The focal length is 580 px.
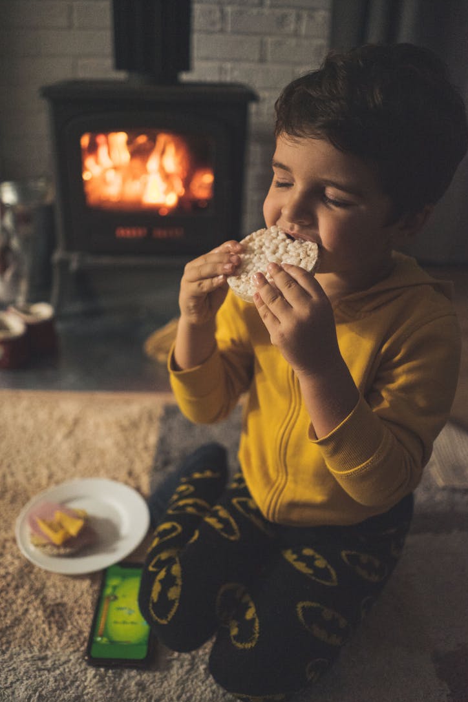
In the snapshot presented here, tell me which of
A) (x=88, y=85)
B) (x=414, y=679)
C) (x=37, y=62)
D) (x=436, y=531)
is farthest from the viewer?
(x=37, y=62)

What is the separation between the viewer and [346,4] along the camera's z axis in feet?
4.92

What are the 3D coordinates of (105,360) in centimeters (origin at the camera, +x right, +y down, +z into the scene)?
(-40, 3, 178)

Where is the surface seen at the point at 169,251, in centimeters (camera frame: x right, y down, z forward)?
(-21, -33, 190)

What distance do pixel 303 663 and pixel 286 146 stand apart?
28.3 inches

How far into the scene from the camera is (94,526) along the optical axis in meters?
1.14

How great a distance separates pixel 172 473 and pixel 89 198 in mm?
1022

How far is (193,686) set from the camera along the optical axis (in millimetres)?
901

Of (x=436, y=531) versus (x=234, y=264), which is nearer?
(x=234, y=264)

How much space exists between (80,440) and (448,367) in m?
0.94

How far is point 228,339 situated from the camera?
991mm

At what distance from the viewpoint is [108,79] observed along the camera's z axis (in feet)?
6.60

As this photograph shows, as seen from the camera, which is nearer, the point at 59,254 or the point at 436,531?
the point at 436,531

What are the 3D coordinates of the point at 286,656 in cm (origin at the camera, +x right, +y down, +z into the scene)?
(8, 44, 82)

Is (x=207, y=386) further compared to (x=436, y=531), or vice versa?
(x=436, y=531)

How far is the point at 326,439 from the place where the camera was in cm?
73

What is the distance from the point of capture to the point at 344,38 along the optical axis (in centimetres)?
153

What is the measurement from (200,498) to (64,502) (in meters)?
0.32

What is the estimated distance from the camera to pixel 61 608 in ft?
3.32

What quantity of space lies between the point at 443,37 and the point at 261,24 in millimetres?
1095

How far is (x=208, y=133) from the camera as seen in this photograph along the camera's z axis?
1712 mm

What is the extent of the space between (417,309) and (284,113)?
0.32 metres

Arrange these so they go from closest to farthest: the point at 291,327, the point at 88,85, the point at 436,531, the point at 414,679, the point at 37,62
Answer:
the point at 291,327 → the point at 414,679 → the point at 436,531 → the point at 88,85 → the point at 37,62
